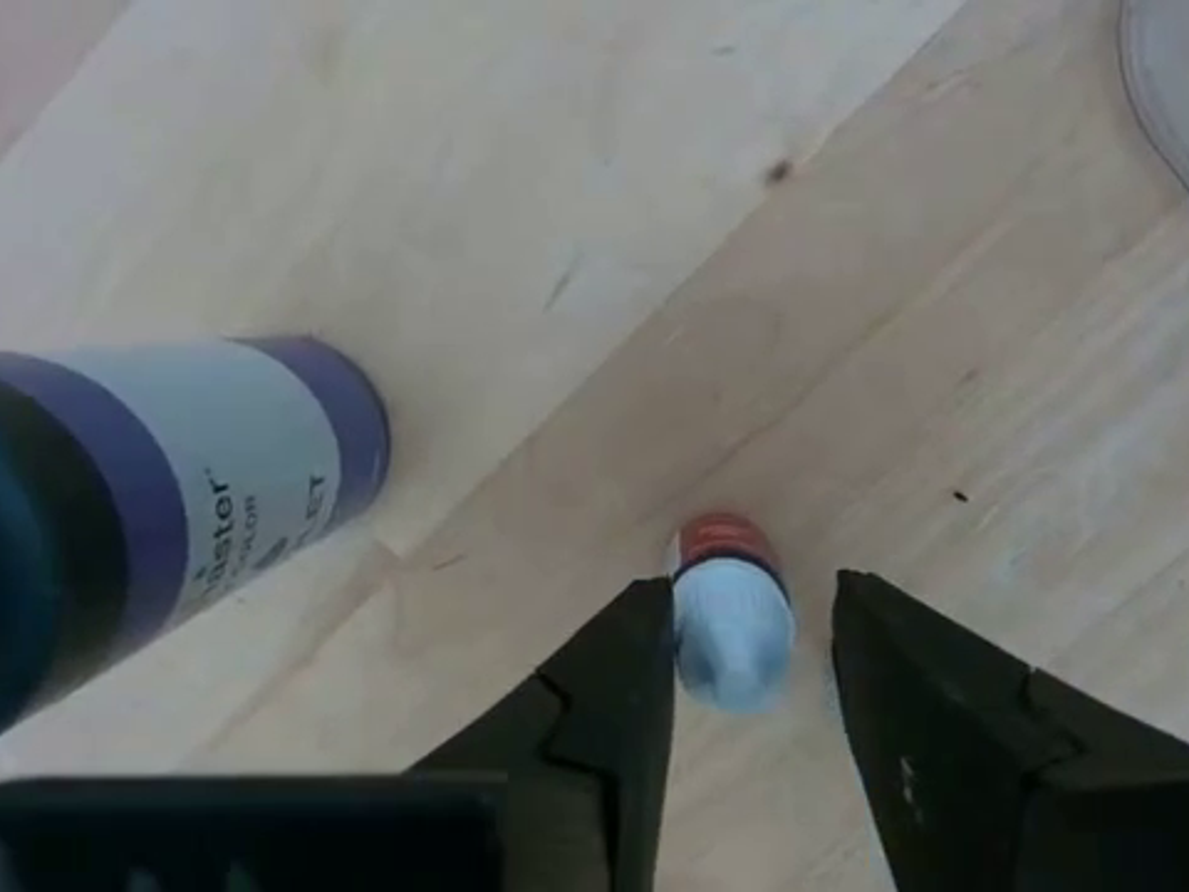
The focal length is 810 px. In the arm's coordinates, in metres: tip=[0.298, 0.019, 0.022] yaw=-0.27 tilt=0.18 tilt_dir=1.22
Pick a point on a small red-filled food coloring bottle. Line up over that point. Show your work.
Small red-filled food coloring bottle: at (734, 603)
Going straight down, the gripper lands at: (747, 593)
Error right in the image ≈ -0.002 m
Error up in the image ≈ 0.001 m
Image right, in the arm's axes = (cos(yaw), sin(yaw)) = (cos(-0.27), sin(-0.27)) = (0.964, -0.267)
Image up, in the arm's axes = (-sin(yaw), cos(yaw)) = (0.267, 0.964)
Move = error right × image right + error up × image up = -0.002 × (0.964, -0.267) + 0.001 × (0.267, 0.964) = (-0.002, 0.001) m
Target = tip + move = (0.298, 0.019) + (-0.002, 0.001) = (0.296, 0.020) m
Length of the move = √((-0.002)² + 0.001²) = 0.002 m
Lined up already (within 0.02 m)? 0.002 < 0.02, so yes
